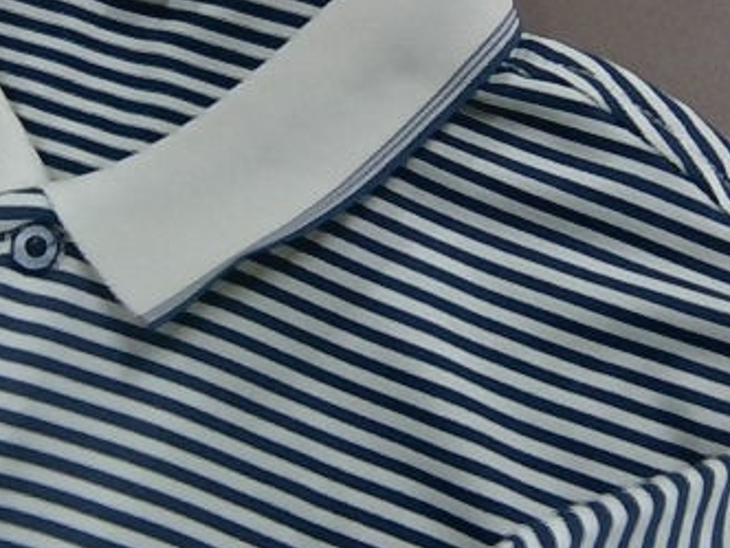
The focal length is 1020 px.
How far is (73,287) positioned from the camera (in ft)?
0.758

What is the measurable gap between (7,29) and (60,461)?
10.7 centimetres

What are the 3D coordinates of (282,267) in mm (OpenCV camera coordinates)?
(-19, -2, 232)

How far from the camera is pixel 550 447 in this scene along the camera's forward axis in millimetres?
221

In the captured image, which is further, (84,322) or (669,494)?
(84,322)

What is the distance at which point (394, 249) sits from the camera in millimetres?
231

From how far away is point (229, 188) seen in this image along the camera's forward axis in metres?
0.229

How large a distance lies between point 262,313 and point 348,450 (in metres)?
0.036

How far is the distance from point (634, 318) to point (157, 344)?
106 millimetres

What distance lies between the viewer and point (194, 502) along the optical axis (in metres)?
0.221

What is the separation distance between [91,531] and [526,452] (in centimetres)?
9.4

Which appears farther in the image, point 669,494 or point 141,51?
point 141,51

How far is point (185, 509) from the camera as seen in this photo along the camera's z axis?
0.725 ft

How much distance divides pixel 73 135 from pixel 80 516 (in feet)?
0.289

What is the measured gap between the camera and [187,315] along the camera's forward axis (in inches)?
9.08

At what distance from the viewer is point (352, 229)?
9.15 inches

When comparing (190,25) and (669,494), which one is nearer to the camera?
(669,494)

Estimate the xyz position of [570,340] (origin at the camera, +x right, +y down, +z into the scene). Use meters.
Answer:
(0.045, 0.014, 0.227)

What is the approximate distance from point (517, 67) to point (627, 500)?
0.099 meters

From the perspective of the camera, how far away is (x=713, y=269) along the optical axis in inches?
8.92

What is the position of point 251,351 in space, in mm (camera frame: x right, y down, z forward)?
(-25, 17, 229)
